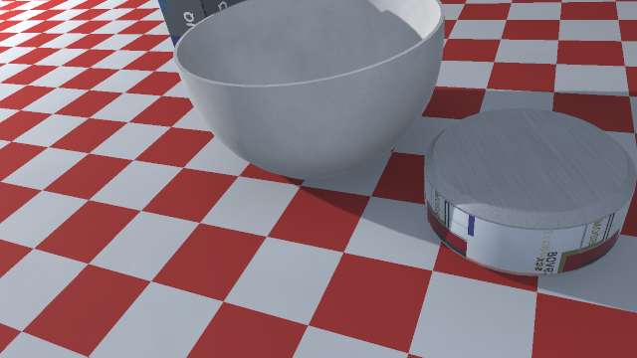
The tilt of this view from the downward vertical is 53 degrees.
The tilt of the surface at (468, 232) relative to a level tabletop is 90 degrees.
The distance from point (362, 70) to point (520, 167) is 3.1 in.
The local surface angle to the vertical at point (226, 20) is 1 degree.
